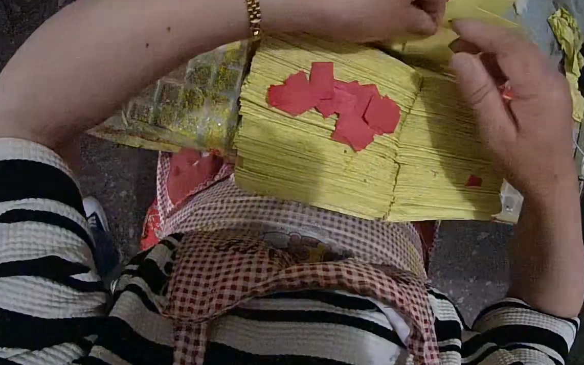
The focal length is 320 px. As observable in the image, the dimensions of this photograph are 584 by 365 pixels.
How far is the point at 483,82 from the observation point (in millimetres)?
151

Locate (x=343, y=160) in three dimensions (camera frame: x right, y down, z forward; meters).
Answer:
(0.034, -0.014, 0.208)

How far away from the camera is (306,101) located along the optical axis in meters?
0.19

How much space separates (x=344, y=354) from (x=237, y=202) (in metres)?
0.18

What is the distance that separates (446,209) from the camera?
0.748ft

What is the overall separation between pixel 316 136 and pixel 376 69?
61 millimetres

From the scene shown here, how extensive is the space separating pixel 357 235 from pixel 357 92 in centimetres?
13.6

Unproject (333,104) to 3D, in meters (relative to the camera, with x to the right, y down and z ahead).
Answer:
(0.026, -0.050, 0.196)

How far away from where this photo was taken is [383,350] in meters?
0.17

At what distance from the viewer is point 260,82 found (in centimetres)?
19.0

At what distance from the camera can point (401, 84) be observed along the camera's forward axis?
7.89 inches

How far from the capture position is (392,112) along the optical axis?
0.20 m

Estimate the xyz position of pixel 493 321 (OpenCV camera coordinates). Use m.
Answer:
(0.182, 0.134, 0.228)

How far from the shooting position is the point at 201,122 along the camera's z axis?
31.3cm

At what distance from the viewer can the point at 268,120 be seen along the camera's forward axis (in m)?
0.20
